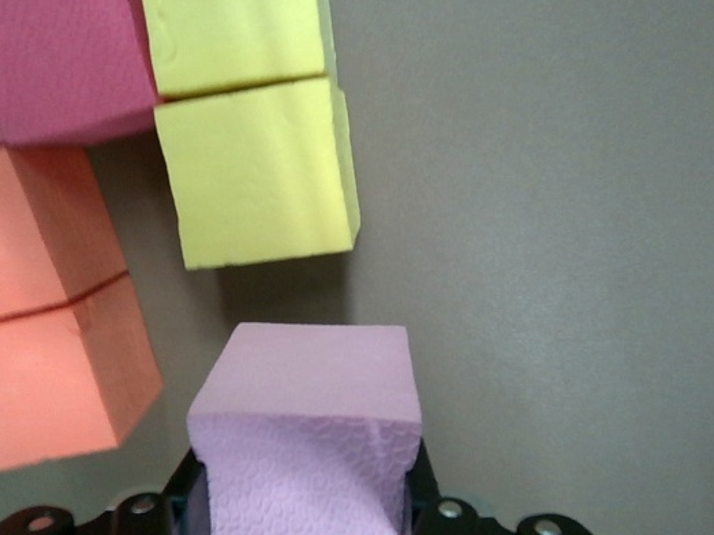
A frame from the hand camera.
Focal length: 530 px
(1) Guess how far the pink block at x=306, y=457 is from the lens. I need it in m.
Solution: It's about 0.132 meters away.
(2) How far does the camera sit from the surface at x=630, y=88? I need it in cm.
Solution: The surface at x=630, y=88 sits about 22.9 centimeters away.
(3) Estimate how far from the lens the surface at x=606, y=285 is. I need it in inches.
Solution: The camera is 9.8 inches from the surface at x=606, y=285.
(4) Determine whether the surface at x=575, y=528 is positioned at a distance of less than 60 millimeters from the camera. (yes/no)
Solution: No
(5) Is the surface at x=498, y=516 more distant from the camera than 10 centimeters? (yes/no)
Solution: Yes
